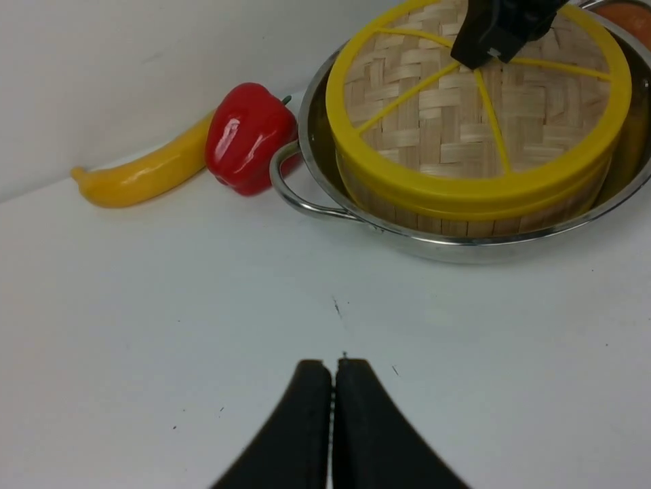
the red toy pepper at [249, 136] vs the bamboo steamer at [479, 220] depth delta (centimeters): 10.0
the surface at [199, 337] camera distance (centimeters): 47.8
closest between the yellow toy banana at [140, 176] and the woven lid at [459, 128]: woven lid
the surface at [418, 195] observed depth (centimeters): 41.8
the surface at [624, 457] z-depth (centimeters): 37.5
